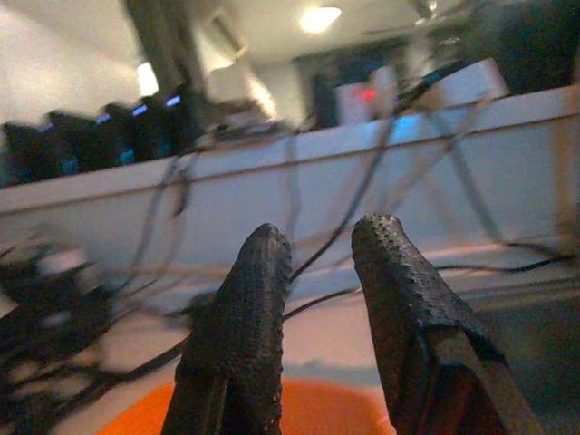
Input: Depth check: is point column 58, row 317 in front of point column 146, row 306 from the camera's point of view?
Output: Yes.
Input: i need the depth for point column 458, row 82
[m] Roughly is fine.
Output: 0.44
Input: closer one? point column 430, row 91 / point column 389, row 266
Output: point column 389, row 266
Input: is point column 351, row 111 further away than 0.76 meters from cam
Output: No.
